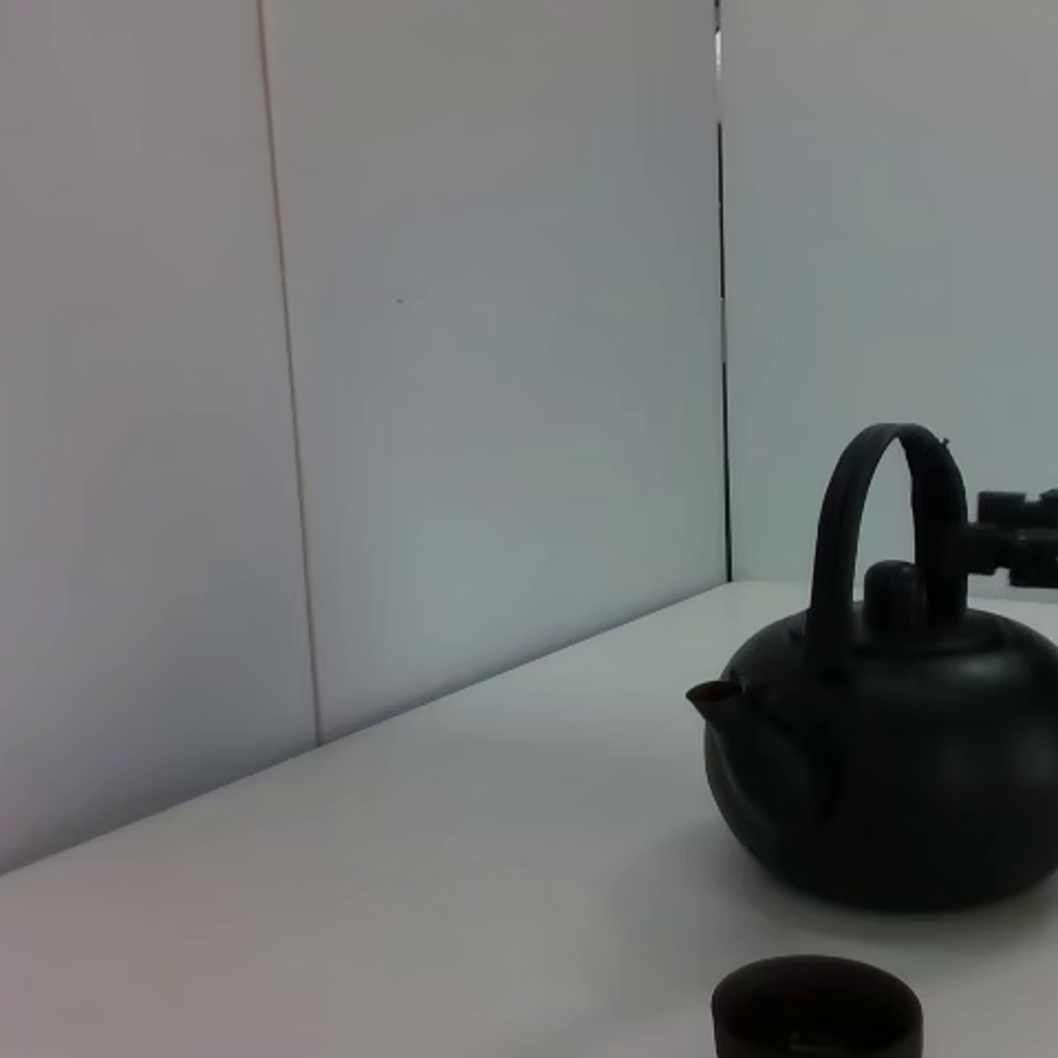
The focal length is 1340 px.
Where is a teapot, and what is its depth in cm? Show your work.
Position in the image: (915, 763)
Opposite edges: (712, 795), (1012, 621)
Apparent size = √((1012 - 712)² + (795 - 621)²) = 347 px
Physical size ≈ 11.8 cm
Distance from the camera = focal length · physical size / apparent size = 1340 · 11.8 / 347 = 45.6 cm
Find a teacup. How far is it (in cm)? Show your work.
Position in the image: (818, 1015)
Opposite edges: (710, 1006), (920, 1006)
Apparent size = 920 - 710 = 210 px
Physical size ≈ 5.1 cm
Distance from the camera = focal length · physical size / apparent size = 1340 · 5.1 / 210 = 32.5 cm
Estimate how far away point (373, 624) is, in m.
0.692
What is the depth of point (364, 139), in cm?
66.1
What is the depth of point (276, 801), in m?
0.587
